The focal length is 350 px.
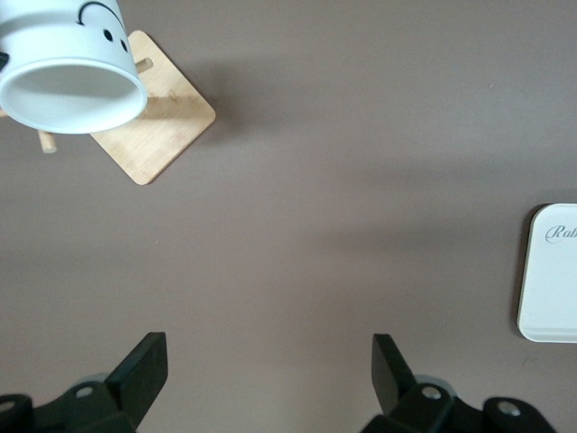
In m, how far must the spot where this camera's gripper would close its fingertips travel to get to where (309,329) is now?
0.421

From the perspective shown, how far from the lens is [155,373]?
14.0cm

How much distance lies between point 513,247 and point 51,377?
79.1 cm

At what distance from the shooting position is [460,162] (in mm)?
510

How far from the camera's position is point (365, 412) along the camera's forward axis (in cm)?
59.3

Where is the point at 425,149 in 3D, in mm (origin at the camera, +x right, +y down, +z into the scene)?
(195, -104, 509)

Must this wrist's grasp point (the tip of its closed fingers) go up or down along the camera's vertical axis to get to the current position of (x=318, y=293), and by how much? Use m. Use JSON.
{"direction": "down", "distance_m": 0.054}

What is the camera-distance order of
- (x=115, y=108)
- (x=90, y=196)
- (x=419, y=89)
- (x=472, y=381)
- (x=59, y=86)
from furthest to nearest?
(x=472, y=381) → (x=90, y=196) → (x=419, y=89) → (x=115, y=108) → (x=59, y=86)

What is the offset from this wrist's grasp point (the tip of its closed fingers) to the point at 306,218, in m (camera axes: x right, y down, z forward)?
(0.034, -0.065, 0.369)

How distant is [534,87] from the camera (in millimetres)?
488

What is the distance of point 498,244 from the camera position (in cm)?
53.1

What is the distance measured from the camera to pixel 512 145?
1.652 feet

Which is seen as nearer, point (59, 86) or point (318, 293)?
point (59, 86)

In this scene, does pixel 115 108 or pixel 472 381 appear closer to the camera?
pixel 115 108

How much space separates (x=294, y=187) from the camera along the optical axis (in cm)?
52.5

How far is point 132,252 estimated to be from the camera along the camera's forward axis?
0.552m

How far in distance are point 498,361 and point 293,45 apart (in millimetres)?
588

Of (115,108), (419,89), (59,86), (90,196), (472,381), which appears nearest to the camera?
(59,86)

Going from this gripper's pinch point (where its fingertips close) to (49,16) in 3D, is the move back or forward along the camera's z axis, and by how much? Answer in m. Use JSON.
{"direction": "forward", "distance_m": 0.056}

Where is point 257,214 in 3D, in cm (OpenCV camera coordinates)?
(-5.2, -0.9, 53.5)

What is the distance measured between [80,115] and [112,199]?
0.908 ft

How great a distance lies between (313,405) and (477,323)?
11.95 inches

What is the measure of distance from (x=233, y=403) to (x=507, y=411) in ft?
1.936

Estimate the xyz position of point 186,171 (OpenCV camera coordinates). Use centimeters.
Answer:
(-15.9, -7.3, 52.6)

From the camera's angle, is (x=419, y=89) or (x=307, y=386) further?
(x=307, y=386)

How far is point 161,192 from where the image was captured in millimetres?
533

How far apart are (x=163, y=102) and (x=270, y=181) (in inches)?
7.53
